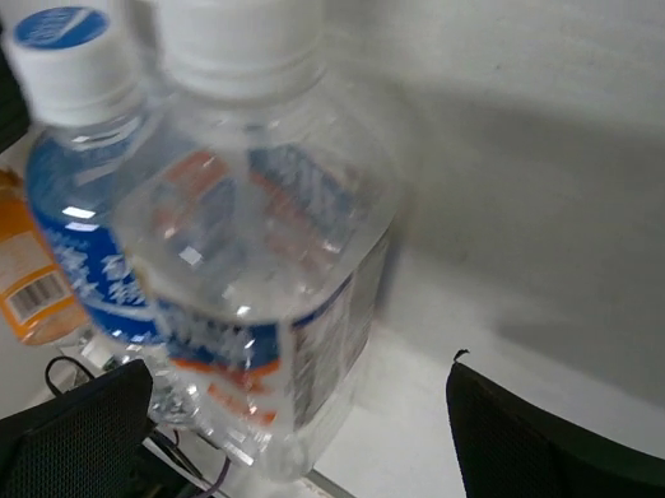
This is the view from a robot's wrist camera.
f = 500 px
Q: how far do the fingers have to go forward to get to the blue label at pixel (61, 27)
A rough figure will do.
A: 60 millimeters
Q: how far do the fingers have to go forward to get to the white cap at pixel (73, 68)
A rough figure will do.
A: 50 millimeters
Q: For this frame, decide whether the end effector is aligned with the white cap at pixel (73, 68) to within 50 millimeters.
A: Nope
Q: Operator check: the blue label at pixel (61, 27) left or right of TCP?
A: Left
